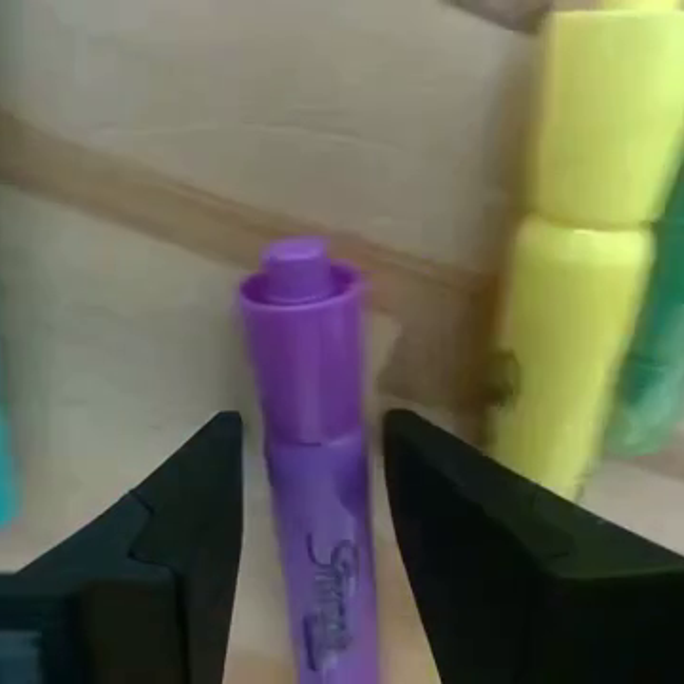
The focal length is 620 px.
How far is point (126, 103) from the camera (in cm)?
8.5
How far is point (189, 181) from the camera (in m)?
0.089
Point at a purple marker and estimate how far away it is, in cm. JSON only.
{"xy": [301, 297], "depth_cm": 8.4}
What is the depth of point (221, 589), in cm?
8.0
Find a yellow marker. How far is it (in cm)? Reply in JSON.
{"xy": [635, 50], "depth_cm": 6.5}
